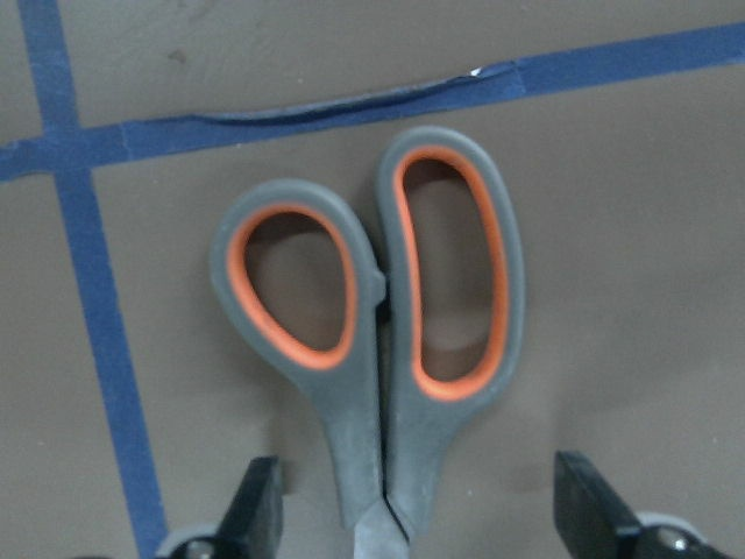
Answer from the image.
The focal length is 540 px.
fingertips to the scissors at <408, 414> under 10 millimetres? No.
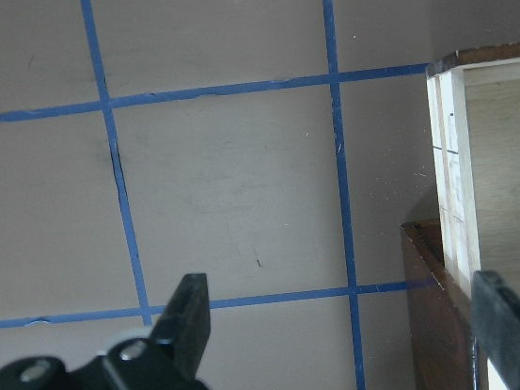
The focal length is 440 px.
fingertips to the drawer at <509, 180> under 350 millimetres? Yes.
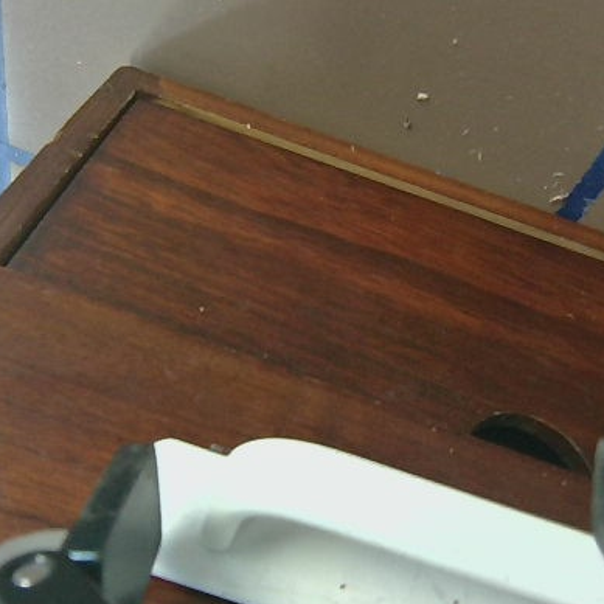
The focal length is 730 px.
fingertips to the handle at <435, 522> under 16 millimetres? No.
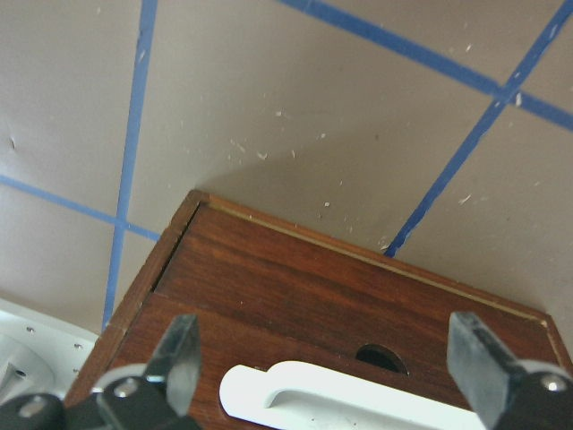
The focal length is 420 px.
fingertips to the handle at <357, 399> under 240 millimetres? Yes.
